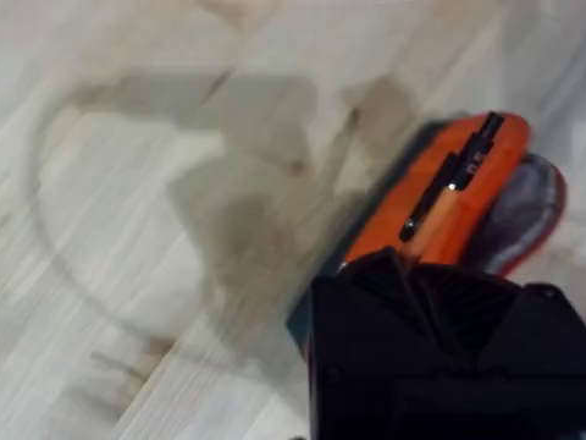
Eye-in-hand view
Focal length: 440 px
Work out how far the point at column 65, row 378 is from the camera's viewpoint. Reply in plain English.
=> The z-distance from the camera to the point at column 65, row 378 is 33.1 cm.
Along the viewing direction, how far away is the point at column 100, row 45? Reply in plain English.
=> From the viewpoint of this photo, the point at column 100, row 45 is 30.6 cm away.
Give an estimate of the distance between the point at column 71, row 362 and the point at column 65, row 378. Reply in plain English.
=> The segment joining the point at column 71, row 362 and the point at column 65, row 378 has a length of 1.3 cm.
